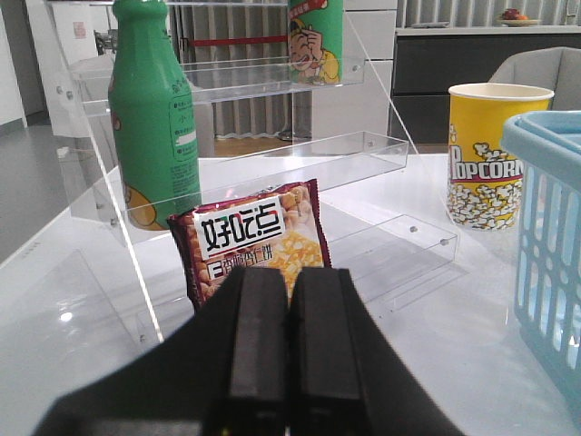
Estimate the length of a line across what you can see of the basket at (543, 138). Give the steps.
True size ≈ 20.5 cm
Edges: (541, 112), (541, 363)
Apparent size = 363 − 112 = 251 px
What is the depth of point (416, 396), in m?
0.071
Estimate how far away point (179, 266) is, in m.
0.522
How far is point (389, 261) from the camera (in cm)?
52.2
